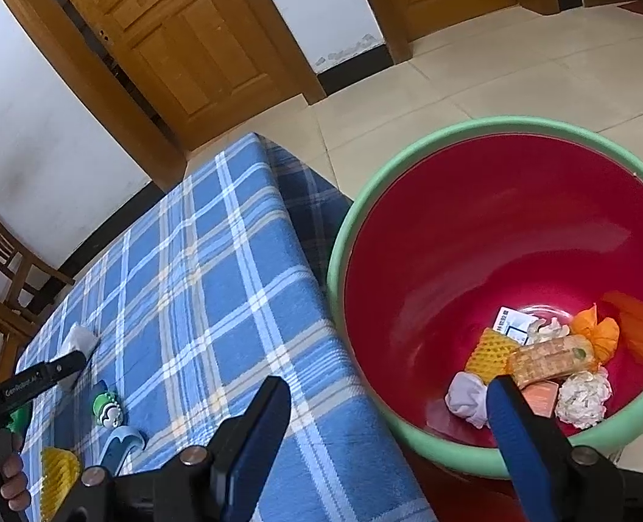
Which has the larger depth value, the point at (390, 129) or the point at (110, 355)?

point at (390, 129)

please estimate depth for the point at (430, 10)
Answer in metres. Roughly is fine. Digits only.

1.6

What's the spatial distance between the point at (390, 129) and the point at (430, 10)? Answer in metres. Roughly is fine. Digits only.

0.9

